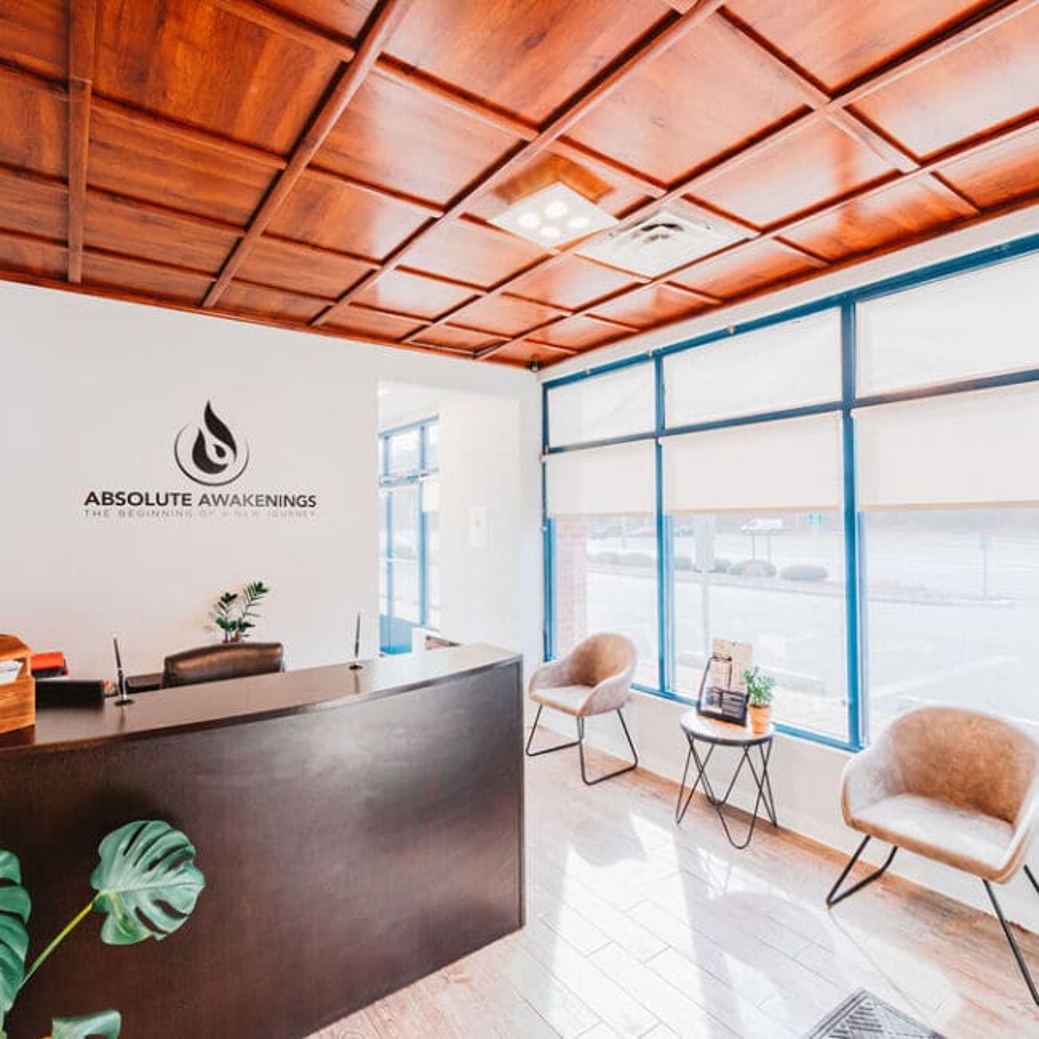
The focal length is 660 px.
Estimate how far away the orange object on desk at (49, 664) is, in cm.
322.3
